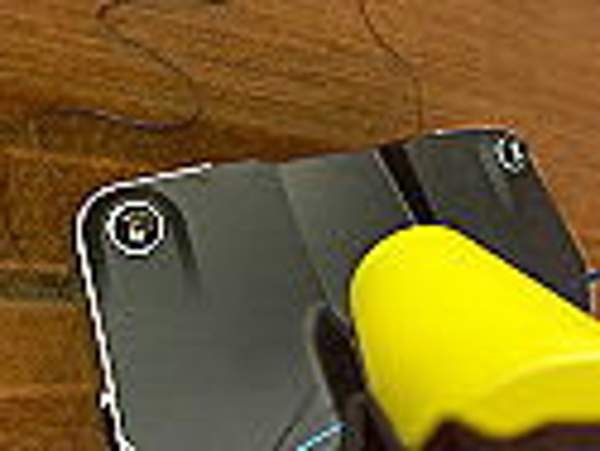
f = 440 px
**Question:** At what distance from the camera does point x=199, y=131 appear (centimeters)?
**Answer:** around 80.1 cm

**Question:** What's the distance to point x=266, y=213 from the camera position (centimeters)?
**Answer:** around 48.8 cm

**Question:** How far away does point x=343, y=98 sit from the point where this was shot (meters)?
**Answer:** around 0.933 m

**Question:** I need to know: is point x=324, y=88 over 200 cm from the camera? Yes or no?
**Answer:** no

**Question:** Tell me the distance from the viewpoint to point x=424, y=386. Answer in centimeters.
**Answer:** around 10.9 cm

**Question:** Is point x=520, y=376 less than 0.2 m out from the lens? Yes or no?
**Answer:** yes

